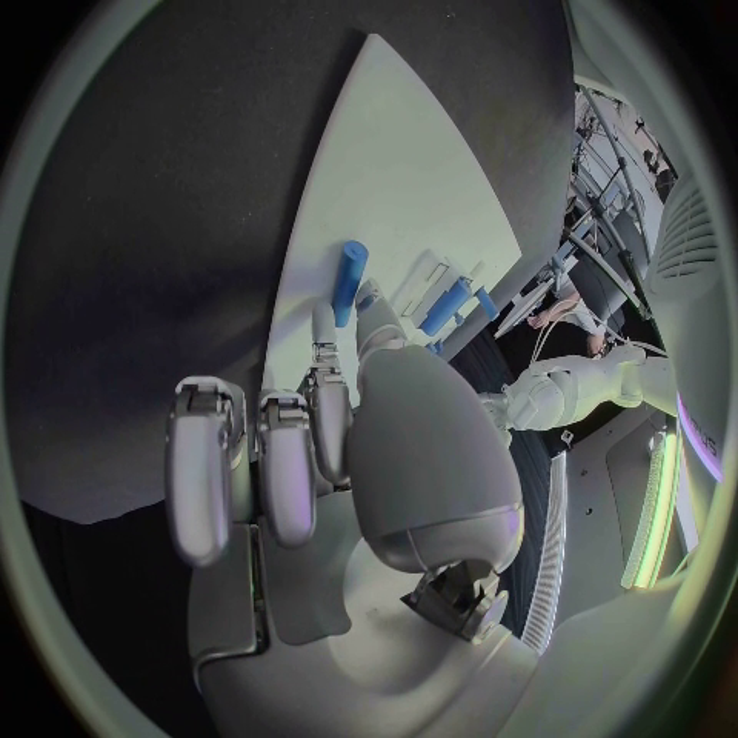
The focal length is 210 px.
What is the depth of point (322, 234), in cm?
9.7
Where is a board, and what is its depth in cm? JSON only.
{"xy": [385, 171], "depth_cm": 8.5}
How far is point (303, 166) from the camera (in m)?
0.069
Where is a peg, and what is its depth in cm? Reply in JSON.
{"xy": [349, 280], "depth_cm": 11.2}
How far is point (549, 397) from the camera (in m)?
0.280
